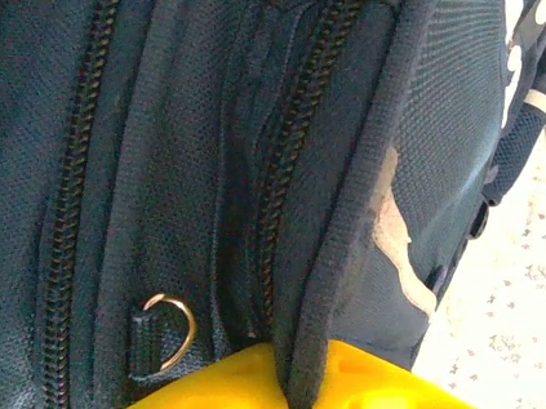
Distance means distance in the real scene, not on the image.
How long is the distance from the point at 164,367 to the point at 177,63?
2.14 inches

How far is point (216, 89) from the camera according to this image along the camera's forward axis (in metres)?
0.084

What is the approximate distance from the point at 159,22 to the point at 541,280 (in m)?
0.720

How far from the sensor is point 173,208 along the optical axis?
8.9 cm

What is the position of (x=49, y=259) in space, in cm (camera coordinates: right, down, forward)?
(-3.8, 0.9, 8.6)

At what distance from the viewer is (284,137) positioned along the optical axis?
2.91 inches

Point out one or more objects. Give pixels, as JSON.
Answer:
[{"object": "small metal ring", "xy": [169, 329]}]

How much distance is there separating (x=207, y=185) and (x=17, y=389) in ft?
0.175

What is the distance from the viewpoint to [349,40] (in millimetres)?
70

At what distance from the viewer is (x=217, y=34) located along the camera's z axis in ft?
0.266

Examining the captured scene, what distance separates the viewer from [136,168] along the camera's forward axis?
83 mm

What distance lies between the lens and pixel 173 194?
3.46 inches

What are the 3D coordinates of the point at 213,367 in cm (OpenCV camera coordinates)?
(-0.9, 2.6, 8.2)

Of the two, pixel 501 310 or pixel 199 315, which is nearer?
pixel 199 315

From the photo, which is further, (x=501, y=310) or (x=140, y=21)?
(x=501, y=310)

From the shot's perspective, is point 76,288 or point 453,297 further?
point 453,297

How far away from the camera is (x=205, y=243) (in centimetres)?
9.1
